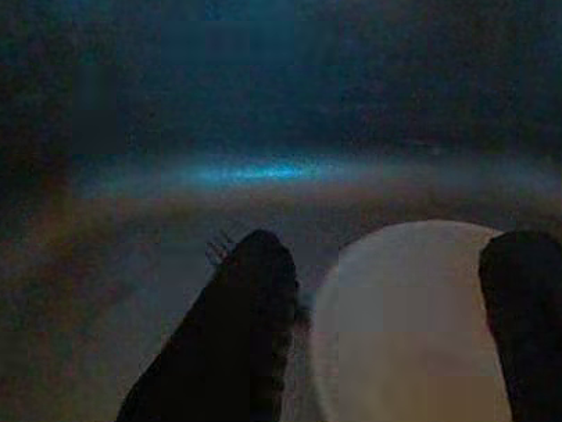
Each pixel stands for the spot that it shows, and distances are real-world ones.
distance from the point at 512,11 to the point at 546,206 is roughly 13.5 cm
The point at 454,143 sits 36.8 cm from the camera.
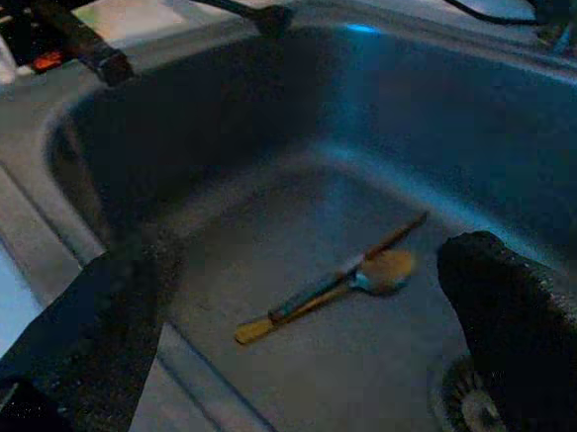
distance from the point at 84,358 to the utensils at pixel 335,289 is roughly 33.5 cm
The point at 545,76 sits 32.1 cm from the camera.
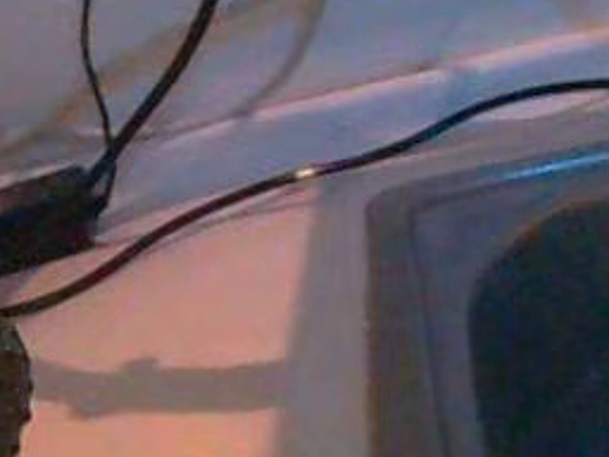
distance from the point at 203,248 to the point at 496,89 is roughly 17.3 cm
The point at 460,170 sits 47.7 cm from the camera.
